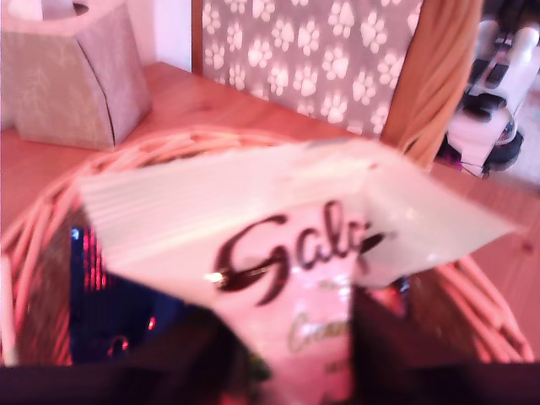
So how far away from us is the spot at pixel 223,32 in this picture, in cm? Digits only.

50.5

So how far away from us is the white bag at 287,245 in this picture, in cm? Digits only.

8.8

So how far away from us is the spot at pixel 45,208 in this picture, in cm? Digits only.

16.6

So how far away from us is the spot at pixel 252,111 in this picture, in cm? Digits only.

47.9

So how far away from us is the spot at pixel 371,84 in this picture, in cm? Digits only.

41.5

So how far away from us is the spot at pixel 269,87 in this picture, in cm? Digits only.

49.4

